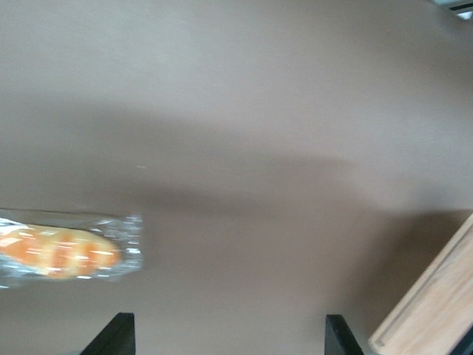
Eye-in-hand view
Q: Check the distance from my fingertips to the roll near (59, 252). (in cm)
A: Estimated at 31.9cm.
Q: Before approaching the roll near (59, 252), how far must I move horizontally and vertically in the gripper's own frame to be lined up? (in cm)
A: Move 22.1cm left and 5.1cm down.
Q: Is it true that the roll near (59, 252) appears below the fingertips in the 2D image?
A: No.
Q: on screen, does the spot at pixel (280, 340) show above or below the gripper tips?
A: In the 2D image, the spot at pixel (280, 340) is below the gripper tips.
